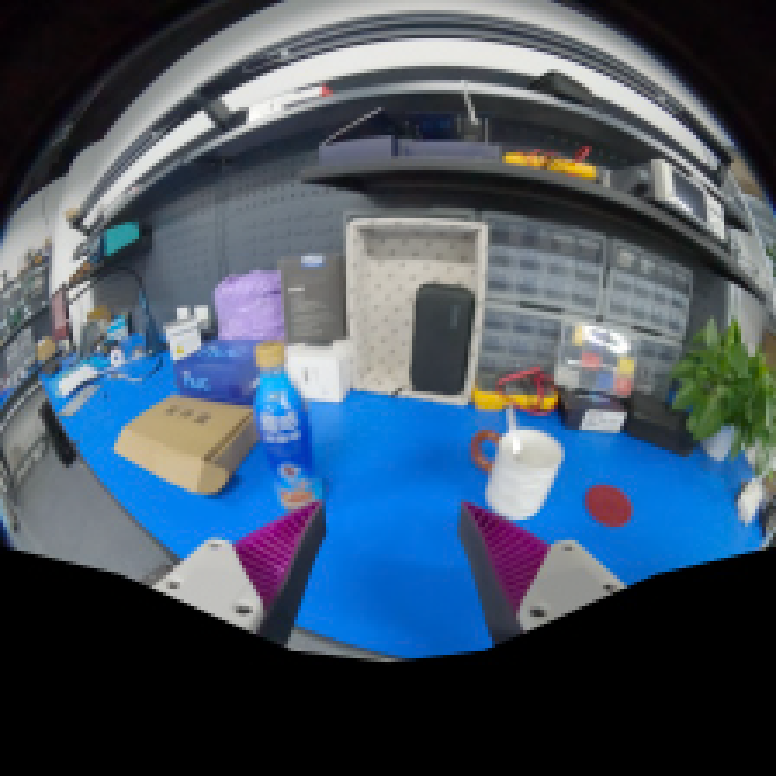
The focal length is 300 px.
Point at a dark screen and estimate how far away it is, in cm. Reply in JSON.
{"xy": [424, 320], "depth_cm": 54.4}
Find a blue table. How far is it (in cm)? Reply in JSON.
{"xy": [400, 521], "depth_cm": 35.1}
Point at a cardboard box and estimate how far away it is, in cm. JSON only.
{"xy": [185, 441], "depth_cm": 36.9}
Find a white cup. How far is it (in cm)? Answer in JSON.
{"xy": [524, 469], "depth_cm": 30.0}
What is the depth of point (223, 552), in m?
0.08
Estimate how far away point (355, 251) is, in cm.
52.5
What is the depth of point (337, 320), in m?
0.65
